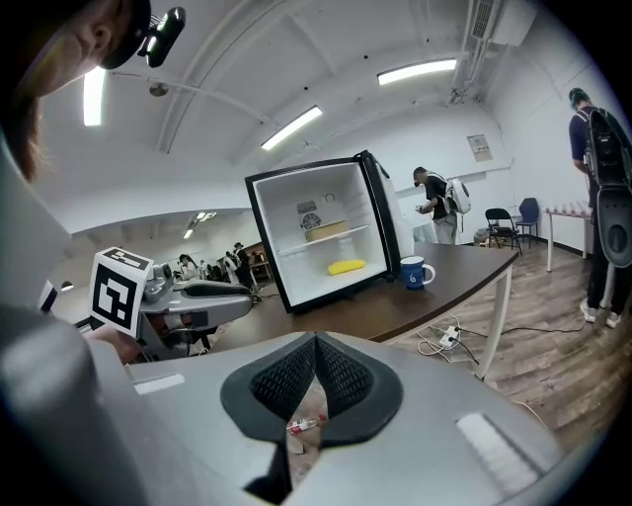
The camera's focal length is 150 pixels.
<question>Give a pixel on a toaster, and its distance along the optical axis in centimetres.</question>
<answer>Toaster not found</answer>
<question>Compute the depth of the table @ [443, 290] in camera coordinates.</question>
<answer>35.4 cm</answer>
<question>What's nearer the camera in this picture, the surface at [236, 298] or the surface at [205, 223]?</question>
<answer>The surface at [236, 298]</answer>
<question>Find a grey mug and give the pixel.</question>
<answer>No grey mug visible</answer>
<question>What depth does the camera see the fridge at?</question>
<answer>55.6 cm</answer>
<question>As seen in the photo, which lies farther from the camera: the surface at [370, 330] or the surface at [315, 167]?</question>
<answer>The surface at [315, 167]</answer>
